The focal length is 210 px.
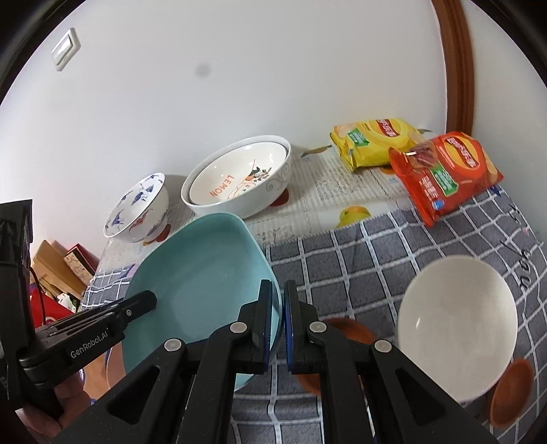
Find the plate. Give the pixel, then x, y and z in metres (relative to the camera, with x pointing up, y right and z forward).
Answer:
(202,273), at (-0.035, -0.065, 0.171)

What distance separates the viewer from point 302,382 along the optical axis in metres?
0.139

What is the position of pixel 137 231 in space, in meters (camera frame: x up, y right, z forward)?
(0.003, -0.254, 0.319)

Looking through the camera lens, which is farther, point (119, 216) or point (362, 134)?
point (119, 216)

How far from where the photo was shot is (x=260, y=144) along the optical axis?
372 millimetres

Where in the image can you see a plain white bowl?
[458, 328]

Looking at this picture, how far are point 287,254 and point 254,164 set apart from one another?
216mm

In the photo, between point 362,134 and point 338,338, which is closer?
point 338,338

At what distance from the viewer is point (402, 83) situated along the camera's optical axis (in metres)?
0.306

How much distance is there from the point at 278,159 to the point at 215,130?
150 millimetres

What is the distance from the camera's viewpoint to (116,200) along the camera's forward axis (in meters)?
0.453

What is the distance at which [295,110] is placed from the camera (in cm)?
36.0

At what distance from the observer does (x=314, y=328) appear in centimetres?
7.7

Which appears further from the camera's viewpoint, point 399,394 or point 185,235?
point 185,235

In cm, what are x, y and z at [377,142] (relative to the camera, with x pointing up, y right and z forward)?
(14.7, 16.0, 29.1)

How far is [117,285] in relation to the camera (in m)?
0.305

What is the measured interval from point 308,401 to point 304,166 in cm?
36.4

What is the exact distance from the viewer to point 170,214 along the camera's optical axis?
427mm

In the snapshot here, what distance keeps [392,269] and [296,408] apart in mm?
171
